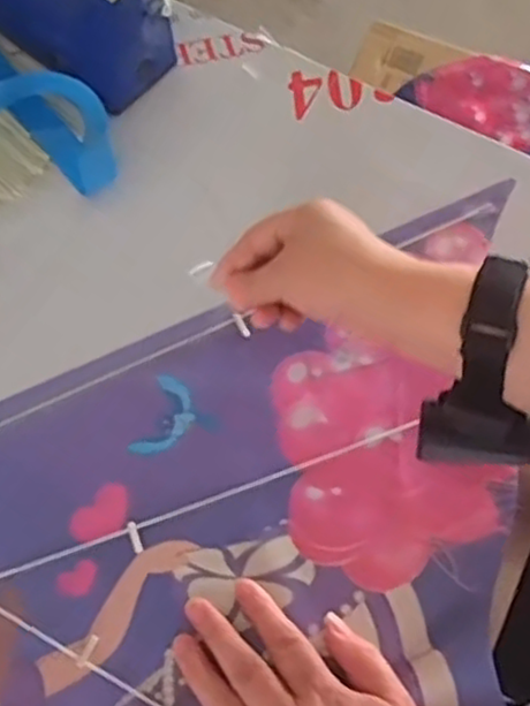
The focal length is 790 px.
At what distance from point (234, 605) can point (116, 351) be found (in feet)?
0.565

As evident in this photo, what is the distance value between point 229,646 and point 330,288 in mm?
199

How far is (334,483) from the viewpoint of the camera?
0.481m

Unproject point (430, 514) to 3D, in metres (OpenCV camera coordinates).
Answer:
(0.099, 0.096, 0.476)

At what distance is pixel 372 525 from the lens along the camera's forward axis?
1.547 feet

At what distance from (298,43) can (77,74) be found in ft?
2.438

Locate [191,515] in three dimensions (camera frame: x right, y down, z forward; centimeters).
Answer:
(-4.3, 9.6, 47.2)

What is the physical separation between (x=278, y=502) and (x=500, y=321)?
0.576 ft

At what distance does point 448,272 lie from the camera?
40.7cm

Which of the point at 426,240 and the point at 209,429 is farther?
the point at 426,240

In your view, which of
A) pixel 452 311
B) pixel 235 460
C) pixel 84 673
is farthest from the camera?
pixel 235 460

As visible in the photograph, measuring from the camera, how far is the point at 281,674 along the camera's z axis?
41.8 centimetres

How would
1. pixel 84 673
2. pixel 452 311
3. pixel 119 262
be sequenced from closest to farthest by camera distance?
1. pixel 452 311
2. pixel 84 673
3. pixel 119 262

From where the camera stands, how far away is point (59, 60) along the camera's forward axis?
54.8 cm

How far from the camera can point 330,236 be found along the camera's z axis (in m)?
0.431

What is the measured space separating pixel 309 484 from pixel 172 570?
0.094 metres

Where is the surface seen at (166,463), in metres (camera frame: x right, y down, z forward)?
(-0.060, 0.067, 0.484)

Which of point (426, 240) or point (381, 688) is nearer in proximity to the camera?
point (381, 688)

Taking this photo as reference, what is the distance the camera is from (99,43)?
1.778 ft

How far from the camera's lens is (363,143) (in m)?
0.578

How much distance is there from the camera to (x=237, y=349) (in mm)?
511

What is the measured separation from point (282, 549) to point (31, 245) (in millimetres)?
260

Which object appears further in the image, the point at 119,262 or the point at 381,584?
the point at 119,262
